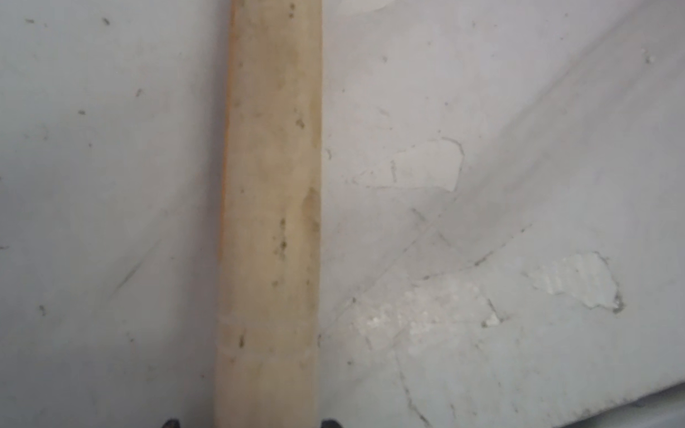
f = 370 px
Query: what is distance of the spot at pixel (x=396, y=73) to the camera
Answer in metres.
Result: 0.109 metres from the camera.
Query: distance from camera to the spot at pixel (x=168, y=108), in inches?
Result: Roughly 3.5 inches from the viewpoint.
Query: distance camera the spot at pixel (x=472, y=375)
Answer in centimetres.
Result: Roughly 11.5 centimetres from the viewpoint.
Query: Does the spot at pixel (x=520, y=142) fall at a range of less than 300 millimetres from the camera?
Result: Yes
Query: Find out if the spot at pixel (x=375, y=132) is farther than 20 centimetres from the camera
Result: No
